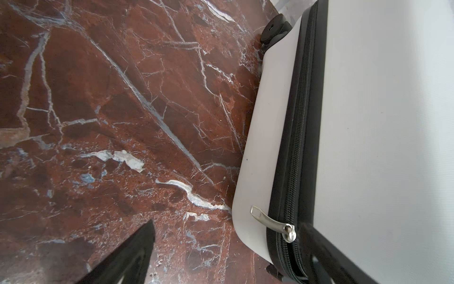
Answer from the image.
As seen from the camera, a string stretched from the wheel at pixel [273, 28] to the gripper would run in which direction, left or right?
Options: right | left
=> left
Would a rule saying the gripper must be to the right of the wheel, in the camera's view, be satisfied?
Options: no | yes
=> no
